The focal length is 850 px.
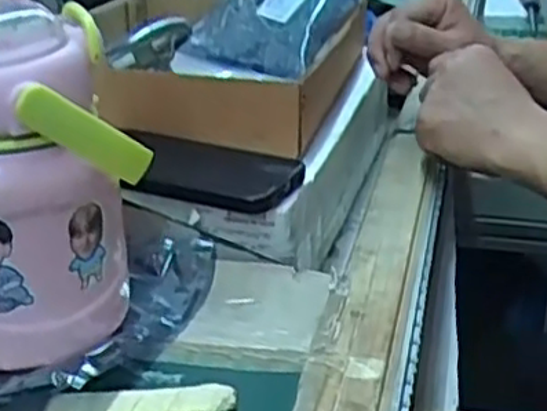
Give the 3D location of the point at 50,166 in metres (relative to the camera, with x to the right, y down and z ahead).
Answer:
(-0.101, -0.018, 0.397)

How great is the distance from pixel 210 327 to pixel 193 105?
18.4cm

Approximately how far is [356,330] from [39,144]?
19.2 cm

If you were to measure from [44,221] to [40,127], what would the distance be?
0.145 feet

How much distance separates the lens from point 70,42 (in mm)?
422

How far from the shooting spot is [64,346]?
0.423 metres

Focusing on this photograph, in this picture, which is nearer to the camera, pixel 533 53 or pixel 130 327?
pixel 130 327

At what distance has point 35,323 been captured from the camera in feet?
1.364

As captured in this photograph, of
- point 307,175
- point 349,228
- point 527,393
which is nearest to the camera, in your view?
point 307,175

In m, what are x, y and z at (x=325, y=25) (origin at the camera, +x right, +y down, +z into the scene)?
(0.052, -0.178, 0.840)

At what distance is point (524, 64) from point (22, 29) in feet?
1.579

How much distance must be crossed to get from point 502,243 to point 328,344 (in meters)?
0.597

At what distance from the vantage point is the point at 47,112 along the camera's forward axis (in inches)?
15.32

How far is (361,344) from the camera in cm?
44.8

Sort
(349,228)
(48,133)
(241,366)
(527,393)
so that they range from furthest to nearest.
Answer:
(527,393) > (349,228) > (241,366) > (48,133)

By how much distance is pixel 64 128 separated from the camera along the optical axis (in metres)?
0.397

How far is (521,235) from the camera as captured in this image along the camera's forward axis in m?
0.974

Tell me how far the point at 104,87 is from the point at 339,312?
228 mm

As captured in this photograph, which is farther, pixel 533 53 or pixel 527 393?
pixel 527 393

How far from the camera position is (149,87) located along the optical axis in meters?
0.587

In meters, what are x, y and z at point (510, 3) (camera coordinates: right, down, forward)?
(0.511, -0.435, 1.804)

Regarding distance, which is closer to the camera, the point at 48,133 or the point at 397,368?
the point at 48,133

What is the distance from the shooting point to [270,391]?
413 mm
